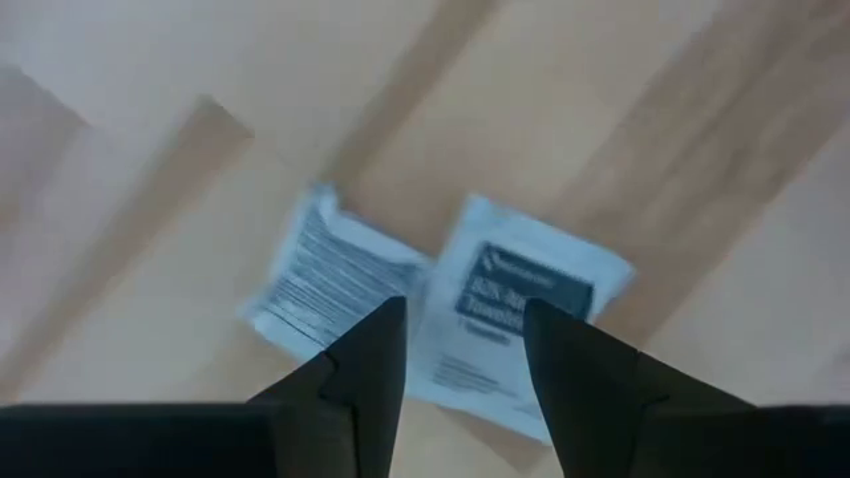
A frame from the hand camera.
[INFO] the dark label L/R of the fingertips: right
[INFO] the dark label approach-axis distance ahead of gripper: 9 millimeters
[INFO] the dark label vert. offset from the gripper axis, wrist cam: up by 6 millimeters
